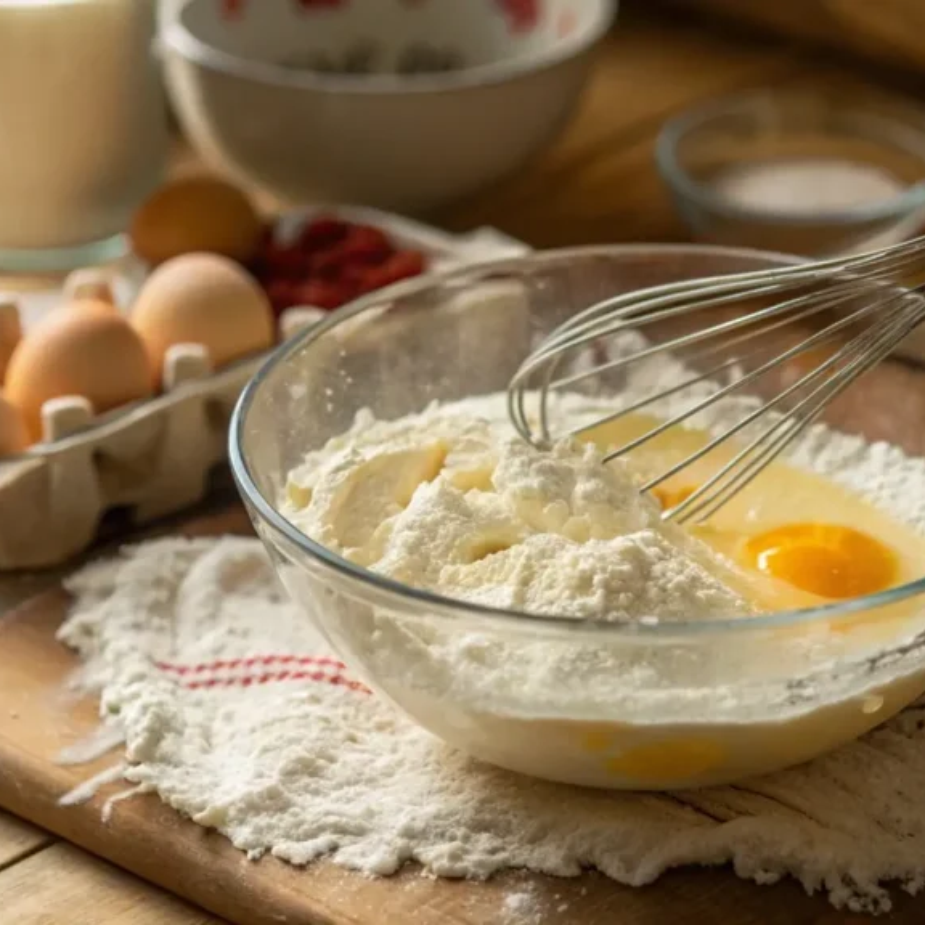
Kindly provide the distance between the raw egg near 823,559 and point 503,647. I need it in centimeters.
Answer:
12 cm
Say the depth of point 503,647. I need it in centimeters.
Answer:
75 cm
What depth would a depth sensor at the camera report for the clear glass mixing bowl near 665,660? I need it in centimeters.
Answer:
74 cm
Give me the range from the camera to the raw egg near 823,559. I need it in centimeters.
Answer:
83 cm
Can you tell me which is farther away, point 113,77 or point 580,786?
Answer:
Point 113,77
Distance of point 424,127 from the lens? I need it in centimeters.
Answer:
109 cm
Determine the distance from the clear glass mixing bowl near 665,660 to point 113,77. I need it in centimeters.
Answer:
45 cm
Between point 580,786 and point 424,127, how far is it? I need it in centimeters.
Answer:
38 cm
